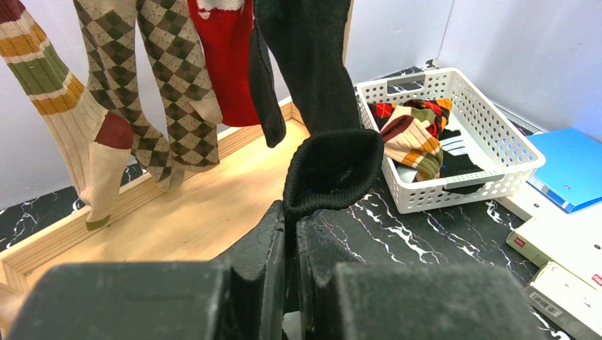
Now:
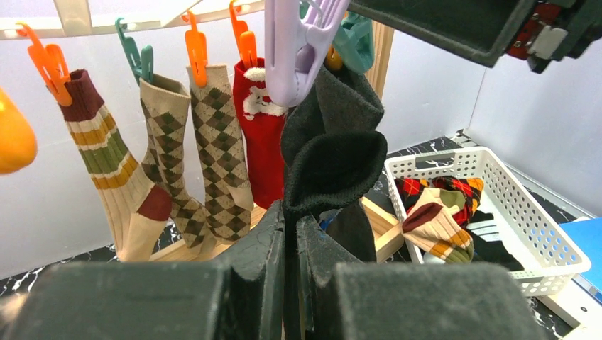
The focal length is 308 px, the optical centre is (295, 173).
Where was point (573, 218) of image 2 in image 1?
[531, 133]
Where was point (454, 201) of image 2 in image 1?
[425, 118]
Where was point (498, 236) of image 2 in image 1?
[465, 150]
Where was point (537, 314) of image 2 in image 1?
[497, 214]
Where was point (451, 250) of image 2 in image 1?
[422, 158]
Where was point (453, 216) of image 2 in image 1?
[424, 128]
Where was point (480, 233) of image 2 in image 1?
[448, 148]
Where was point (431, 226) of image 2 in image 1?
[403, 137]
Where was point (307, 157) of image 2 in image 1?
moved
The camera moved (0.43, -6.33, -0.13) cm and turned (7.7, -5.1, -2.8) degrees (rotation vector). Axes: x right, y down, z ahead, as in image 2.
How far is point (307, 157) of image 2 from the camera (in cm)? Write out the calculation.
In image 1: it moved, so can't triangulate
Depth ≈ 14.0 cm
